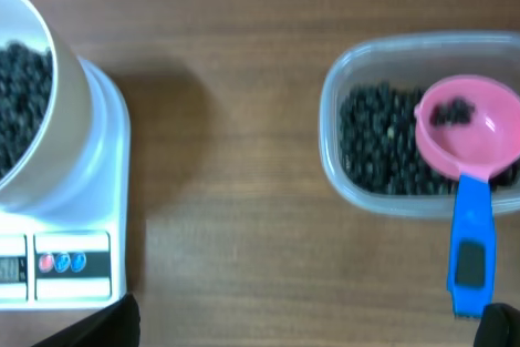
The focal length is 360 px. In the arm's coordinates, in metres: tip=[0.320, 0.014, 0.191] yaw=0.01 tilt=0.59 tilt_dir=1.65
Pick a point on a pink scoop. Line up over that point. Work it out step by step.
Pink scoop: pixel (474, 149)
Spot straight below the gripper: (325, 269)
Error right in the image ≈ 0.112 m
Error up in the image ≈ 0.092 m
Image right, in the arm's axes = (cos(yaw), sin(yaw)) = (cos(0.01), sin(0.01)) = (1.000, 0.010)
Image up, in the arm's axes = (-sin(yaw), cos(yaw)) = (-0.010, 1.000)
Move = error right × image right + error up × image up = 0.112 × (1.000, 0.010) + 0.092 × (-0.010, 1.000) = (0.111, 0.093) m
Goal = tip + move = (0.320, 0.014) + (0.111, 0.093) = (0.431, 0.107) m
Distance to move = √(0.111² + 0.093²) = 0.145 m
Already lined up (within 0.02 m)? 0.145 ≥ 0.02, so no
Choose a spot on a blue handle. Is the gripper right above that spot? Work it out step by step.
Blue handle: pixel (474, 234)
Spot straight below the gripper: (325, 269)
Error right in the image ≈ 0.086 m
Error up in the image ≈ 0.026 m
Image right, in the arm's axes = (cos(yaw), sin(yaw)) = (cos(0.01), sin(0.01)) = (1.000, 0.010)
Image up, in the arm's axes = (-sin(yaw), cos(yaw)) = (-0.010, 1.000)
Move = error right × image right + error up × image up = 0.086 × (1.000, 0.010) + 0.026 × (-0.010, 1.000) = (0.086, 0.027) m
Goal = tip + move = (0.320, 0.014) + (0.086, 0.027) = (0.406, 0.041) m
Distance to move = √(0.086² + 0.027²) = 0.090 m
Lined up (within 0.02 m)? 0.090 ≥ 0.02, so no
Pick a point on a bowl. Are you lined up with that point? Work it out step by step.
Bowl: pixel (409, 60)
Spot straight below the gripper: (325, 269)
Error right in the image ≈ 0.059 m
Error up in the image ≈ 0.148 m
Image right, in the arm's axes = (cos(yaw), sin(yaw)) = (cos(0.01), sin(0.01)) = (1.000, 0.010)
Image up, in the arm's axes = (-sin(yaw), cos(yaw)) = (-0.010, 1.000)
Move = error right × image right + error up × image up = 0.059 × (1.000, 0.010) + 0.148 × (-0.010, 1.000) = (0.058, 0.149) m
Goal = tip + move = (0.320, 0.014) + (0.058, 0.149) = (0.378, 0.163) m
Distance to move = √(0.058² + 0.149²) = 0.160 m
Lined up (within 0.02 m)? 0.160 ≥ 0.02, so no
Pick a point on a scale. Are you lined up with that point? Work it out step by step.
Scale: pixel (43, 251)
Spot straight below the gripper: (325, 269)
Error right in the image ≈ -0.232 m
Error up in the image ≈ 0.011 m
Image right, in the arm's axes = (cos(yaw), sin(yaw)) = (cos(0.01), sin(0.01)) = (1.000, 0.010)
Image up, in the arm's axes = (-sin(yaw), cos(yaw)) = (-0.010, 1.000)
Move = error right × image right + error up × image up = -0.232 × (1.000, 0.010) + 0.011 × (-0.010, 1.000) = (-0.232, 0.009) m
Goal = tip + move = (0.320, 0.014) + (-0.232, 0.009) = (0.088, 0.023) m
Distance to move = √((-0.232)² + 0.009²) = 0.232 m
Lined up (within 0.02 m)? 0.232 ≥ 0.02, so no
